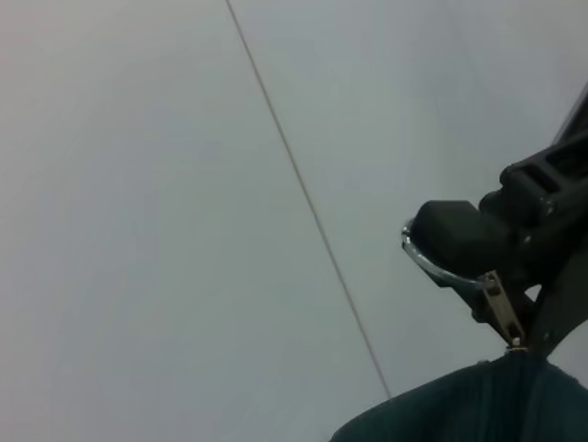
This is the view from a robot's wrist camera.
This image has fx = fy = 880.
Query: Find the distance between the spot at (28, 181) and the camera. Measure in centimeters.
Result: It's 56.4 centimeters away.
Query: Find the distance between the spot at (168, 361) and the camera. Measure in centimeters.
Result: It's 56.9 centimeters away.
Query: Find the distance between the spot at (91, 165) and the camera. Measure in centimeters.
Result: It's 60.2 centimeters away.
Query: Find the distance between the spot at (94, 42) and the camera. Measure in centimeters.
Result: It's 65.5 centimeters away.
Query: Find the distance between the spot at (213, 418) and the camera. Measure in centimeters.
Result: It's 57.2 centimeters away.
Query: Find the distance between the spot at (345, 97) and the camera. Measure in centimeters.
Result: It's 82.5 centimeters away.
